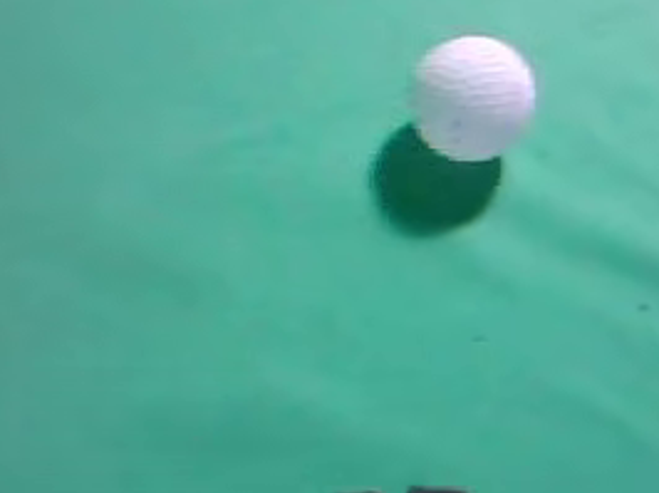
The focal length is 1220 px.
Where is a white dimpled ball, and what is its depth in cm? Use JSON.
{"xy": [471, 82], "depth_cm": 37.0}
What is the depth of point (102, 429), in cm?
34.1
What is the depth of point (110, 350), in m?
0.353
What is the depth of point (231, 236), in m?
0.378
